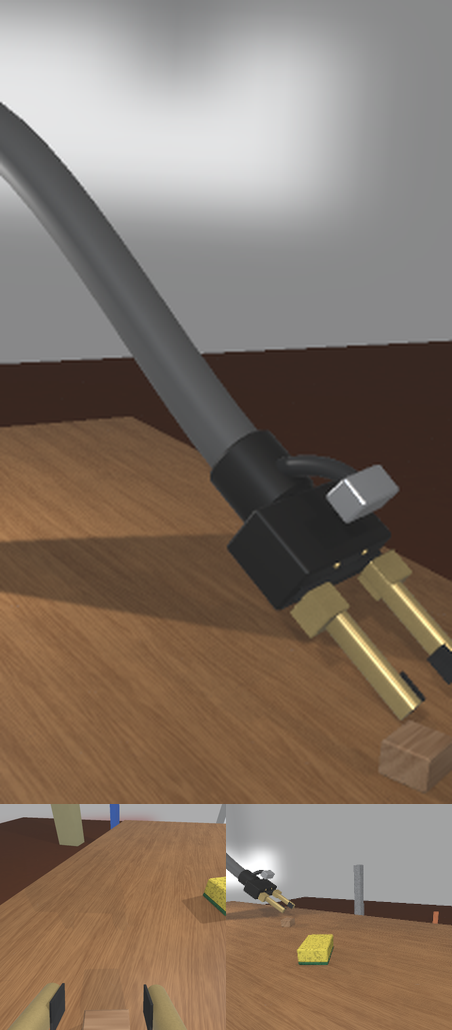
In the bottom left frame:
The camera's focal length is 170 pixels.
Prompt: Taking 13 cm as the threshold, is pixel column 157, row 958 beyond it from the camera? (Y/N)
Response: Y

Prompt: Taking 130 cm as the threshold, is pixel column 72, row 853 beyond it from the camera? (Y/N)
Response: Y

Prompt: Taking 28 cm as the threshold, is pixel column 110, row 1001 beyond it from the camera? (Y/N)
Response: N

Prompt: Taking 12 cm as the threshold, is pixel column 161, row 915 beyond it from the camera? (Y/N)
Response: Y

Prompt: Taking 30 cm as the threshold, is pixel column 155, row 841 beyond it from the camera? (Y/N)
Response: Y

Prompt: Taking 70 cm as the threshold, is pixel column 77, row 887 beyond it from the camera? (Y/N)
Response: N

